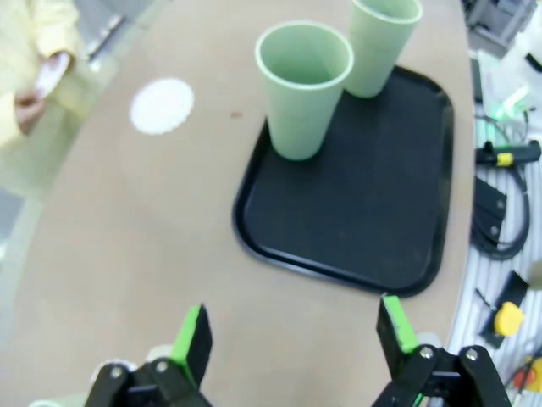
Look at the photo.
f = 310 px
In three-dimensional space, how far apart are the point at x=357, y=59 and the point at x=418, y=259 (centimeters)?

26.2

In three-dimensional space, how far apart are the point at x=57, y=21 and the point at x=522, y=310 (centimeters)?

102.6

In three-dimensional space, how far apart are the point at x=364, y=173 and the point at x=461, y=360 (centimeters)?

32.7

